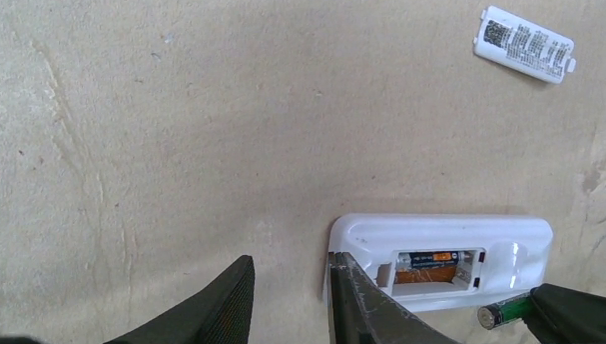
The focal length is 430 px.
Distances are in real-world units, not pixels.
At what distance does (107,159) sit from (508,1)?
7.83 inches

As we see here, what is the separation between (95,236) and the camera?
0.545 ft

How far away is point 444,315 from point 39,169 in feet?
0.684

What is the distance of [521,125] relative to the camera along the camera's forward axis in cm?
22.9

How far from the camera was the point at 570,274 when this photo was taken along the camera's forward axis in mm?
267

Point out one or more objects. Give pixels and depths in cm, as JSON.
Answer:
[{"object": "remote", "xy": [514, 242], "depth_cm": 21.4}]

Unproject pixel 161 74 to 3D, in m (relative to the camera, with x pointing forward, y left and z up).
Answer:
(0.164, 0.053, 0.036)

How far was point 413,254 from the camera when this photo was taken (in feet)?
0.648

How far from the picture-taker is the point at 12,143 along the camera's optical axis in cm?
15.2

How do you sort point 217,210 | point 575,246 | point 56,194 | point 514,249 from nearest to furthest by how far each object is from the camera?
point 56,194 → point 217,210 → point 514,249 → point 575,246

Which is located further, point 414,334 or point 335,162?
point 335,162

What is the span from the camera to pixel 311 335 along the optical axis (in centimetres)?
20.8

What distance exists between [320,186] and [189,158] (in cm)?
5.9

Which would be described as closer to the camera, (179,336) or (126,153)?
(179,336)

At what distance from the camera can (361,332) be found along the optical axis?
7.9cm

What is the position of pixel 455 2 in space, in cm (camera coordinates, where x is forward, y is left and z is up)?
(20.1, -7.2, 8.0)

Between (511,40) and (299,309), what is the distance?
169 mm

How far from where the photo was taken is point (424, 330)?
0.268ft
